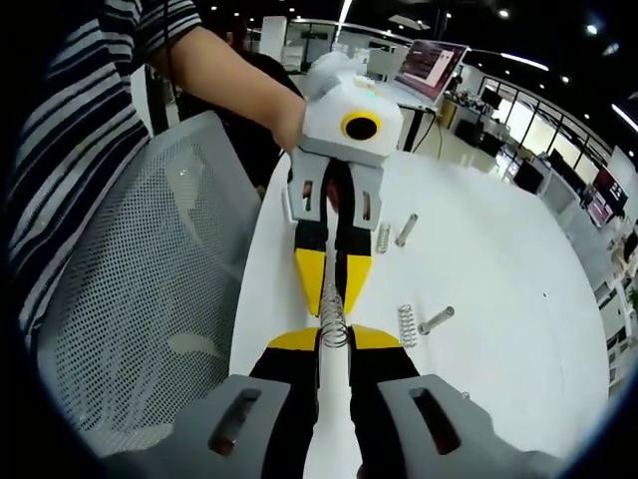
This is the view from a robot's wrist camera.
Could you estimate how far point 370,58 is from the camera?
Options: 12643 mm | 6877 mm | 2035 mm | 3741 mm
3741 mm
Please report the distance between the lens and point 370,116.
Options: 119 mm | 85 mm | 61 mm
119 mm
Along the optical axis, what's the offset from point 385,219 to point 441,152?
Options: 2413 mm | 4863 mm | 1198 mm
2413 mm
is point 228,87 behind point 212,214 depth-wise
Options: No | Yes
No
How far away from the viewer does point 171,354 sit?
Options: 280 mm | 139 mm
139 mm
how far apart point 212,214 and point 370,116
Options: 55 mm | 214 mm | 109 mm
214 mm
